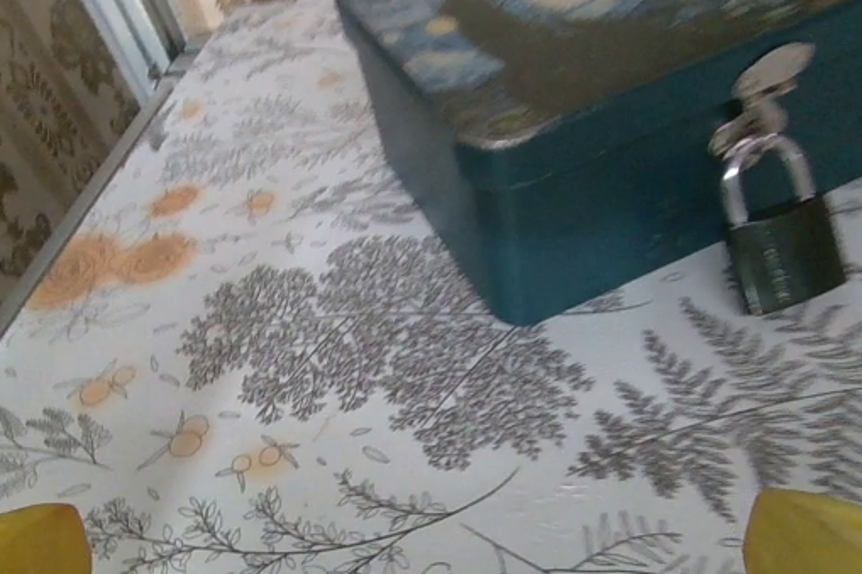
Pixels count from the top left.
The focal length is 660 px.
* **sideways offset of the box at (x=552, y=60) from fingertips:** 39 mm to the right
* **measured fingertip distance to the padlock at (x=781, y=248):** 151 mm
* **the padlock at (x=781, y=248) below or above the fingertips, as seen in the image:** above
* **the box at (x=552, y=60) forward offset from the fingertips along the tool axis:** 121 mm
